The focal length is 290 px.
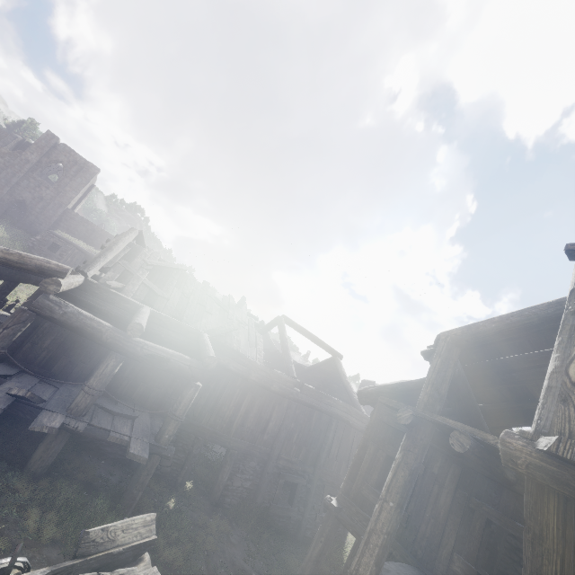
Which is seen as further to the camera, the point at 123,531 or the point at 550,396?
the point at 123,531

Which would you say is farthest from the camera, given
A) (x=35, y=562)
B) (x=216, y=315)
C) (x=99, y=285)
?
(x=216, y=315)

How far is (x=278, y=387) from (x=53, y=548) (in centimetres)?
788

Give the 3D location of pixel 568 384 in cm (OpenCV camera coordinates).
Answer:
(247, 85, 253)

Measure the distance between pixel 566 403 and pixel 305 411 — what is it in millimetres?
11268

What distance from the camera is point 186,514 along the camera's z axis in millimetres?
9000

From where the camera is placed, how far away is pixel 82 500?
6.97m

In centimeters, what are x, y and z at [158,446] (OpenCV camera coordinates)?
(-349, 429, 778)

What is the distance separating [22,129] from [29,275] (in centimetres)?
8710

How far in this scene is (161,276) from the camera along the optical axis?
42.4 ft

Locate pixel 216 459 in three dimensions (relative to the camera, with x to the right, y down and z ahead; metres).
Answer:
(-3.18, 7.65, 12.78)

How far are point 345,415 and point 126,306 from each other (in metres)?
10.5

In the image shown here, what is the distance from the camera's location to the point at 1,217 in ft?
102

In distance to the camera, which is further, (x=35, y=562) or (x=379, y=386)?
(x=379, y=386)

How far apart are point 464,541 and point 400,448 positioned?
2.73 metres

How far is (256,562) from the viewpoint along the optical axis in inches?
352

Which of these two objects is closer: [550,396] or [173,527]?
[550,396]

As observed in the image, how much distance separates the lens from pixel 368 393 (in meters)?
9.02

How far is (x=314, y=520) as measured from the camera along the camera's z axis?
12.3 m

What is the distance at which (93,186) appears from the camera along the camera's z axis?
3906 centimetres

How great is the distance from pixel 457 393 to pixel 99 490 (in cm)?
926

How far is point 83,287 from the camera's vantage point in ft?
30.3

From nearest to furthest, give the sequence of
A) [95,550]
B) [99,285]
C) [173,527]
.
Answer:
[95,550] < [173,527] < [99,285]
